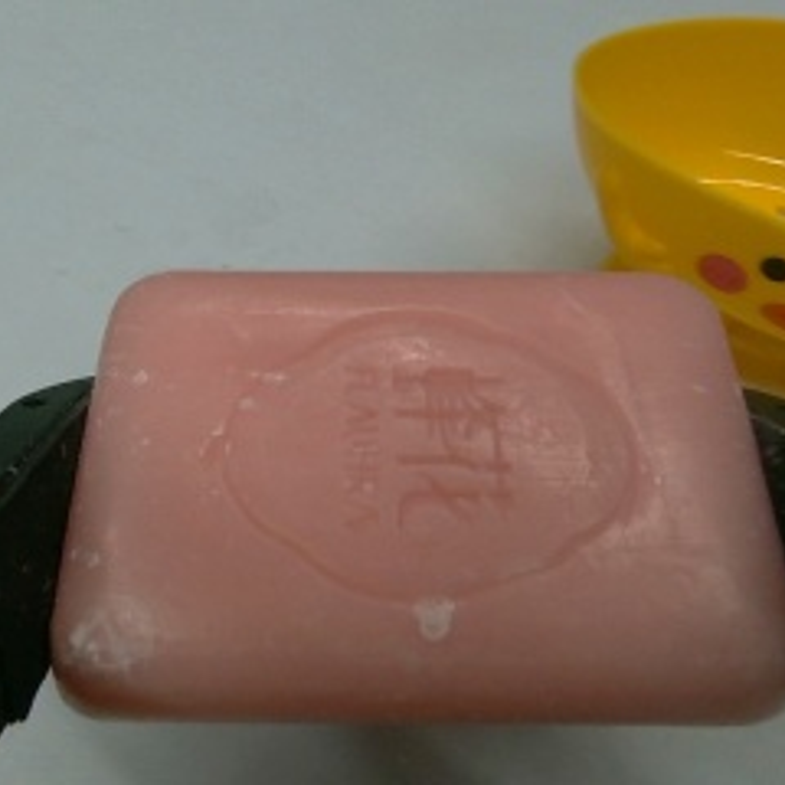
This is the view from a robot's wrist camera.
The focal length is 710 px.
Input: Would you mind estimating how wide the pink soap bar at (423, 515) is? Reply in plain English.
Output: It's about 4.9cm across.
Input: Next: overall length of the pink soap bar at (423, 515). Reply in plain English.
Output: Looks like 7.4cm.
